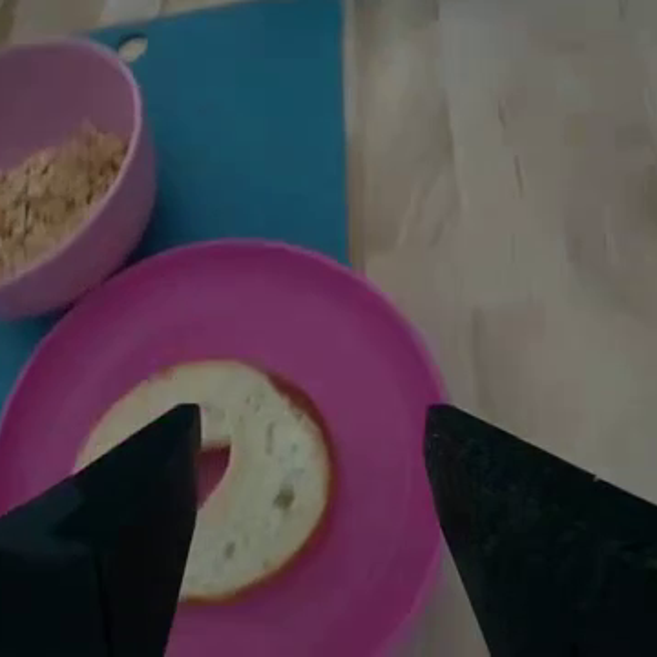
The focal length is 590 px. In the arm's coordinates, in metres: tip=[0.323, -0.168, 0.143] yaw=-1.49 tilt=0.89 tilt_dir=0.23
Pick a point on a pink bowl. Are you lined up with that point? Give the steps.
Pink bowl: at (15, 99)
Spot straight below the gripper: (360, 554)
Gap right in the image ≈ -0.167 m
Gap up in the image ≈ 0.235 m
Image right, in the arm's axes = (cos(yaw), sin(yaw)) = (cos(-1.49), sin(-1.49)) = (0.081, -0.997)
Image up, in the arm's axes = (-sin(yaw), cos(yaw)) = (0.997, 0.081)
Move = gap right * image right + gap up * image up = -0.167 * (0.081, -0.997) + 0.235 * (0.997, 0.081) = (0.221, 0.186) m
Target = tip + move = (0.323, -0.168) + (0.221, 0.186) = (0.544, 0.018) m
Distance to move = sqrt(0.221^2 + 0.186^2) = 0.289 m
Lined up (within 0.02 m)? 0.289 >= 0.02, so no
